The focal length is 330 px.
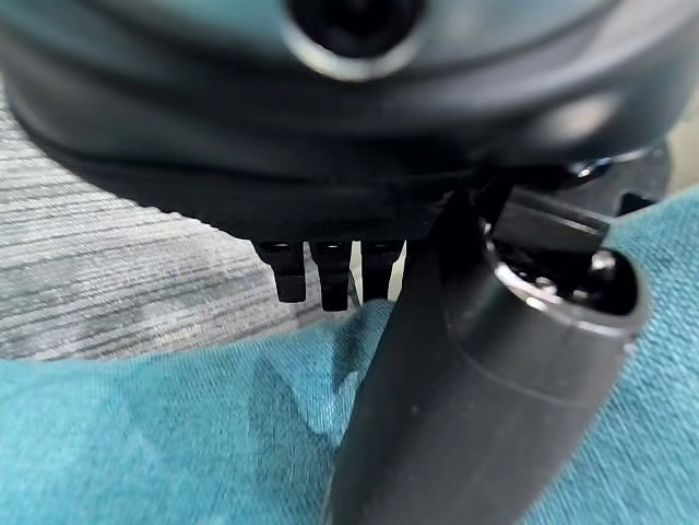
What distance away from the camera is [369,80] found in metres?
0.048

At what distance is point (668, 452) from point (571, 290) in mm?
56

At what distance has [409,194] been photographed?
68 millimetres

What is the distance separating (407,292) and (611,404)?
6.5 cm

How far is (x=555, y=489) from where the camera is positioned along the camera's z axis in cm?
8.7

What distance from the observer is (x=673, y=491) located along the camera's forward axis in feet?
0.254

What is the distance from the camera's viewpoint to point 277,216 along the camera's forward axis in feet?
0.249

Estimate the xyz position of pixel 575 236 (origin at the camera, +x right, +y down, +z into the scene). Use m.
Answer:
(0.038, -0.007, 0.061)

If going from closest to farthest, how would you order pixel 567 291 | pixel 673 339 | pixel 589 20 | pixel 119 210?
pixel 589 20 → pixel 567 291 → pixel 673 339 → pixel 119 210

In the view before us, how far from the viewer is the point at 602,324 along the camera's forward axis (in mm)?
54

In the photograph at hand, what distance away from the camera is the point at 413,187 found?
66mm

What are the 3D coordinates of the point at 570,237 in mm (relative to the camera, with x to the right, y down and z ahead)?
(38, -7, 61)

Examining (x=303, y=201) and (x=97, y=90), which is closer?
(x=97, y=90)

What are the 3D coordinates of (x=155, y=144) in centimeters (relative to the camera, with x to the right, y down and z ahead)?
(-3.4, -2.1, 5.4)

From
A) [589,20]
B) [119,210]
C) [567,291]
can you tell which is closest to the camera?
[589,20]

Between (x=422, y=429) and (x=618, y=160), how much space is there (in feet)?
0.210

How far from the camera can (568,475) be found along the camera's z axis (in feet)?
0.287

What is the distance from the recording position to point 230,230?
84 millimetres

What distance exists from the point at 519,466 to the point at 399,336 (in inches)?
1.39

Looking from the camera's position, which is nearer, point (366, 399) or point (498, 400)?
point (498, 400)

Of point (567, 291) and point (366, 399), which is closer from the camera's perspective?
point (567, 291)
